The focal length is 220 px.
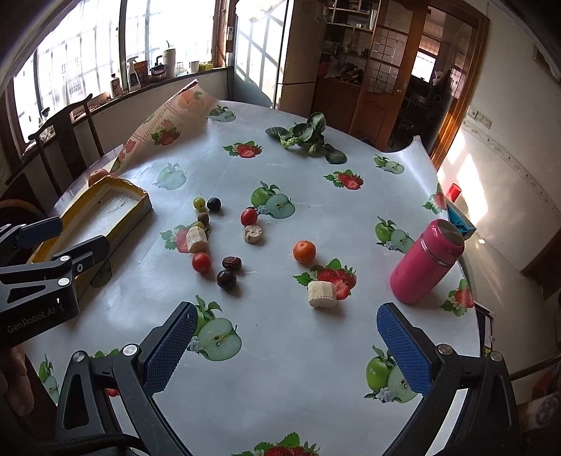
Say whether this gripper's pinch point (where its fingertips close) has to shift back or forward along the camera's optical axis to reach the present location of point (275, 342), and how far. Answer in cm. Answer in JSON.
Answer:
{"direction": "forward", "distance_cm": 12.4}

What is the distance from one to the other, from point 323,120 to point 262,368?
1.851 feet

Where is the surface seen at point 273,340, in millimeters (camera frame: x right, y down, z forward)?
(-16, 126, 256)

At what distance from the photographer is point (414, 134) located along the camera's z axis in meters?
2.389

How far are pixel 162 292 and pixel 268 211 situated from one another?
9.42 inches

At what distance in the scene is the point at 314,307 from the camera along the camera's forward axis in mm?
291

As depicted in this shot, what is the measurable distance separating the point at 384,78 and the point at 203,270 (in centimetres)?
245.2

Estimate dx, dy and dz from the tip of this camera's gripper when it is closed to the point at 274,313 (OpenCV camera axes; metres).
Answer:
(-0.017, 0.062, 0.152)

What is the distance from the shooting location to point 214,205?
0.390 metres

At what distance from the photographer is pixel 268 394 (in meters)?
0.207

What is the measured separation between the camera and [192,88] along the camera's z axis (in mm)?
498

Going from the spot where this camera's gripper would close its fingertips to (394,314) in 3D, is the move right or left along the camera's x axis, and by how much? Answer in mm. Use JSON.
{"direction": "right", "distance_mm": 50}

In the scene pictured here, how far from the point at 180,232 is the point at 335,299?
0.948 ft

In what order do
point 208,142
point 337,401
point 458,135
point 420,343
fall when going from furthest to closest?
point 458,135 > point 208,142 > point 337,401 > point 420,343

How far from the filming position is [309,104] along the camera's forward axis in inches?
67.91

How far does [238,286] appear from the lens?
30.6cm

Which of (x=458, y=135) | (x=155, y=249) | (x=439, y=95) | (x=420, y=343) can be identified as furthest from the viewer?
(x=439, y=95)

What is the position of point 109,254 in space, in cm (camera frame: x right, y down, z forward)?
(-32.3, 2.5, 29.9)

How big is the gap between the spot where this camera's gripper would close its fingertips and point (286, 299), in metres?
0.175

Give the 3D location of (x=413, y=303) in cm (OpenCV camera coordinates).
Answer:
(20.9, 10.2, 29.8)

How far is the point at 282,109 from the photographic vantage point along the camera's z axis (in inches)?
58.43

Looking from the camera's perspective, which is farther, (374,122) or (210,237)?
(374,122)

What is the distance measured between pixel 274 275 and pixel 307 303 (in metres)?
0.066

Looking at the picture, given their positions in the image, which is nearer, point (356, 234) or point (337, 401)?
point (337, 401)

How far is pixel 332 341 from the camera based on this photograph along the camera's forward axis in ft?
0.850

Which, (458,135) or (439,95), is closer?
(458,135)

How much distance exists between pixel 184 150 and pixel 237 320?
450mm
